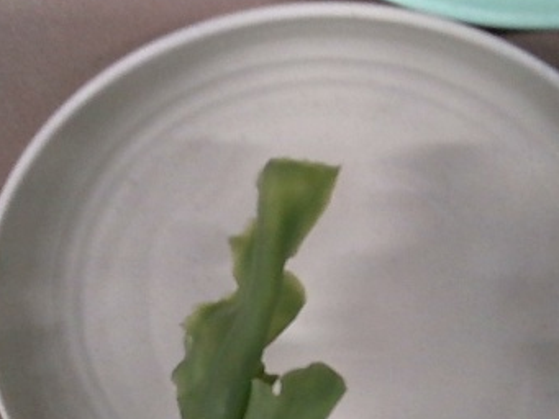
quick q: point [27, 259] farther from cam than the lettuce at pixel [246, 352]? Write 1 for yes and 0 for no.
1
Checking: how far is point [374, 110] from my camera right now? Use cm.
16.6 centimetres
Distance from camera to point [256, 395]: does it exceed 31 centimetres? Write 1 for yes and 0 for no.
0
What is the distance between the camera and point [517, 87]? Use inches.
6.0 inches
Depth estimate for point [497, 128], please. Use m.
0.161 metres
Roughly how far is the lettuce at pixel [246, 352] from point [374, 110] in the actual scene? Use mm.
72 millimetres
